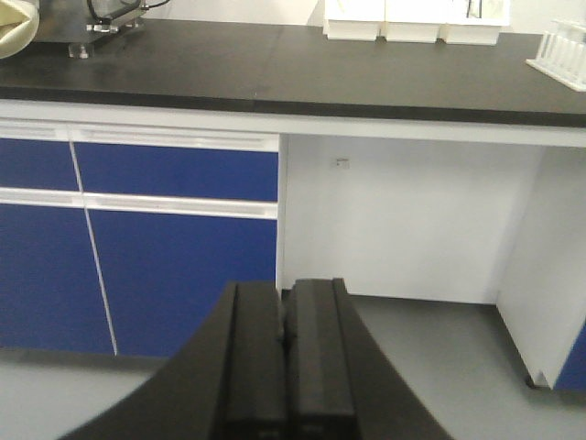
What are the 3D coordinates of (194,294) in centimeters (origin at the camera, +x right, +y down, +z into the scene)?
(-19.8, 21.0, 100.6)

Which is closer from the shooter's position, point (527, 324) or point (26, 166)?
point (26, 166)

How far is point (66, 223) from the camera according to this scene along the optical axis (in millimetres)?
932

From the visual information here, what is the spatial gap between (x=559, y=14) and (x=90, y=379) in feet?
5.399

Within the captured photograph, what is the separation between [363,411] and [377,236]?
4.183ft

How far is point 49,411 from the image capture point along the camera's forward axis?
1.070 meters

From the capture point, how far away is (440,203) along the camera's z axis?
4.098ft

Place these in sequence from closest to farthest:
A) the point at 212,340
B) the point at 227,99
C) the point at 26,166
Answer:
the point at 212,340 → the point at 227,99 → the point at 26,166

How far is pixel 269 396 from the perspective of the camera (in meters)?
0.078

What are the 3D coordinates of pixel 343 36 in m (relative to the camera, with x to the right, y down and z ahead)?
(0.159, -0.436, 1.203)

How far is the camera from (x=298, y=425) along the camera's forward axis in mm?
72

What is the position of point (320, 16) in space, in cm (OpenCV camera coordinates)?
(11.3, -55.7, 137.7)

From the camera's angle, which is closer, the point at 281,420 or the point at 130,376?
the point at 281,420

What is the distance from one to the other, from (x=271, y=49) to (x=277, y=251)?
1.583ft

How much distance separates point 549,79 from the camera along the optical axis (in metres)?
0.917

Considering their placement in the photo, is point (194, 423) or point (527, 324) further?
point (527, 324)

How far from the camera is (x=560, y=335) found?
104.4 centimetres

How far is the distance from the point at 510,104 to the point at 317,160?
21.02 inches

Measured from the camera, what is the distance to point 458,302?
4.621ft

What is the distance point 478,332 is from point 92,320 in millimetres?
1060

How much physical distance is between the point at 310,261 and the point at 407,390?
4.308ft

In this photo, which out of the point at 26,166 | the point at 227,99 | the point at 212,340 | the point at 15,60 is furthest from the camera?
the point at 15,60

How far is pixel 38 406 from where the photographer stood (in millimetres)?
1081
